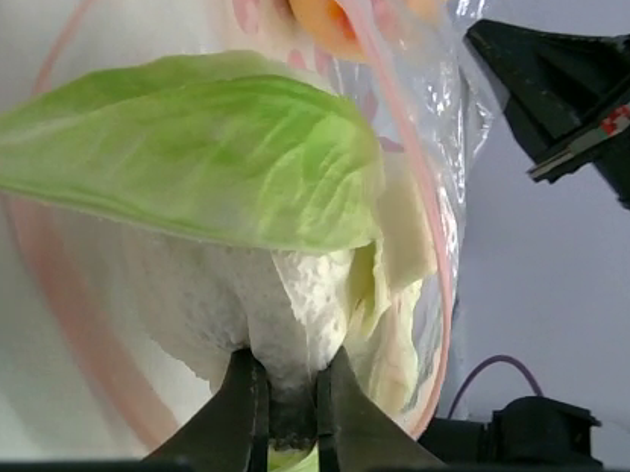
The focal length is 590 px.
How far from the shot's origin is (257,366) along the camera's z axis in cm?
12.0

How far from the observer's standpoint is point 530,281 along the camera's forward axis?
766 millimetres

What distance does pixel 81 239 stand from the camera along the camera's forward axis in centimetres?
16.9

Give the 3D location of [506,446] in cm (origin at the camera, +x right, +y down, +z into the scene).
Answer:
(15.6, 17.2, 47.2)

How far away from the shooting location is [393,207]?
13.7 centimetres

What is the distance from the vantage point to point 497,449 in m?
0.483

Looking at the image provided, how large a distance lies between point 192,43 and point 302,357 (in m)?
0.147

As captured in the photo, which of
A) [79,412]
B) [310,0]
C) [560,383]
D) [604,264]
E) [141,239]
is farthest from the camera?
[560,383]

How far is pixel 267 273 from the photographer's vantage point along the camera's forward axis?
0.113 m

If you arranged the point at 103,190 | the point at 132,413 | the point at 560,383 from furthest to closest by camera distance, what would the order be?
1. the point at 560,383
2. the point at 132,413
3. the point at 103,190

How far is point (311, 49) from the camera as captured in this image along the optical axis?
1.068 ft

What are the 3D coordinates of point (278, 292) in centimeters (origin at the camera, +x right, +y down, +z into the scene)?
(-0.7, 1.1, 11.4)

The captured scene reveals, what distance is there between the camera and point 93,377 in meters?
0.171

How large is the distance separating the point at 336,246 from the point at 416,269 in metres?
0.031

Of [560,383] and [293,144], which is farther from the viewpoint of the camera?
[560,383]

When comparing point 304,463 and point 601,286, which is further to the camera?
point 601,286

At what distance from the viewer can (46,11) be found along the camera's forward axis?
159mm

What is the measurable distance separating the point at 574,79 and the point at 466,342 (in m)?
0.564

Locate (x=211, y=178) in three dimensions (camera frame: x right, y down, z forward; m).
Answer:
(-0.018, -0.010, 0.106)

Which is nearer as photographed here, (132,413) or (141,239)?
(141,239)

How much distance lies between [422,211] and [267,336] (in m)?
0.048

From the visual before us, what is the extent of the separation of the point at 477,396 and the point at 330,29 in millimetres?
715

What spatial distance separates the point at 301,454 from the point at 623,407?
0.819 metres
